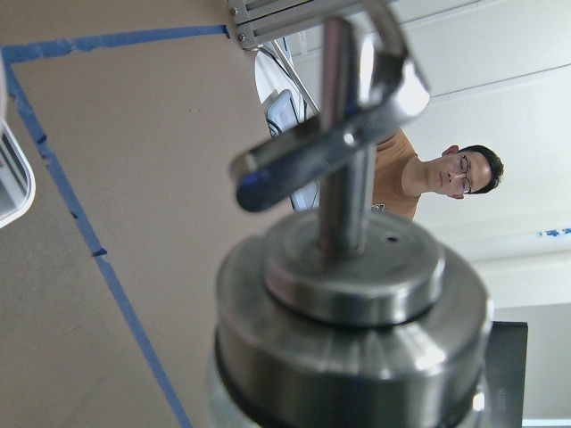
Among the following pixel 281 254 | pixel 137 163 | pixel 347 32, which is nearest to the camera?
pixel 347 32

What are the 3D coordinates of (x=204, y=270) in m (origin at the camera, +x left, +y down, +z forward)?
(0.078, 0.055, 0.392)

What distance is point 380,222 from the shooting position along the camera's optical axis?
15.0 centimetres

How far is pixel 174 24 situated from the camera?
41.1cm

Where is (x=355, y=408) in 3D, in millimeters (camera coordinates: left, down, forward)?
(-18, 52, 109)

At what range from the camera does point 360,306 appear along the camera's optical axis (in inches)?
4.57

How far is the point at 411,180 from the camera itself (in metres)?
1.578

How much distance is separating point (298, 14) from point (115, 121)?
0.316 m

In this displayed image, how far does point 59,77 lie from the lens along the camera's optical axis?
26.3 centimetres

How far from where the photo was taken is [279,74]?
3.470ft

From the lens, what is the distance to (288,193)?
0.113 m

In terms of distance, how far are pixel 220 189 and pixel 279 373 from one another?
1.143ft

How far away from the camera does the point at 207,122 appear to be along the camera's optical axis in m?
0.443

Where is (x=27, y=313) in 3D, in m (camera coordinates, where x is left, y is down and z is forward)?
(0.137, 0.053, 0.218)

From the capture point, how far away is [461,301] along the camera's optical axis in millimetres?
129

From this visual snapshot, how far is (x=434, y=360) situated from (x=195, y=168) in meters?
0.332

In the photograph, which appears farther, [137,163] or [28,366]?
[137,163]

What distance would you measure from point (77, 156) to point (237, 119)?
27.7 cm

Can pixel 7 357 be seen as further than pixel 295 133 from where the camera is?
Yes

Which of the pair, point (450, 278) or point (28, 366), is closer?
point (450, 278)

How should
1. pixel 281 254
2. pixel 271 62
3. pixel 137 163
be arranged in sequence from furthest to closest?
pixel 271 62, pixel 137 163, pixel 281 254

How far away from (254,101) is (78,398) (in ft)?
1.459

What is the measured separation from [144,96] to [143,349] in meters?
0.202
